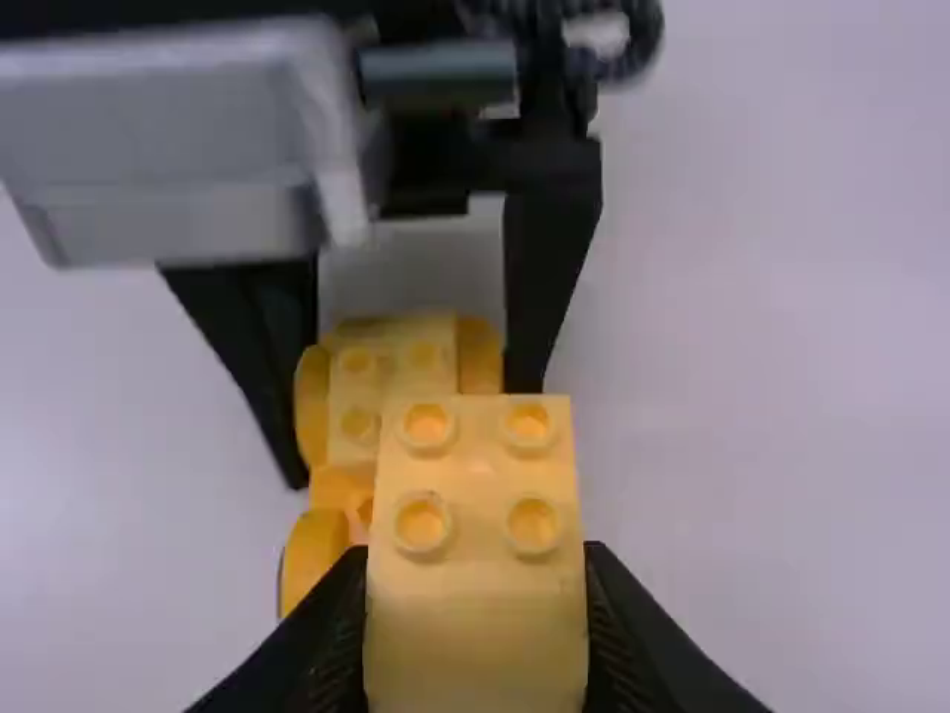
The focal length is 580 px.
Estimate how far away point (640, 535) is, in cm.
16.2
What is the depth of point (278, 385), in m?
0.148
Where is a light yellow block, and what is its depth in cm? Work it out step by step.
Pixel: (477, 594)
Endpoints: (370, 554), (582, 554)
Apparent size = 582 - 370 = 212 px
True size ~ 3.1 cm
Depth = focal length * true size / apparent size = 580 * 3.1 / 212 = 8.5 cm
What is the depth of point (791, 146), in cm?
22.5
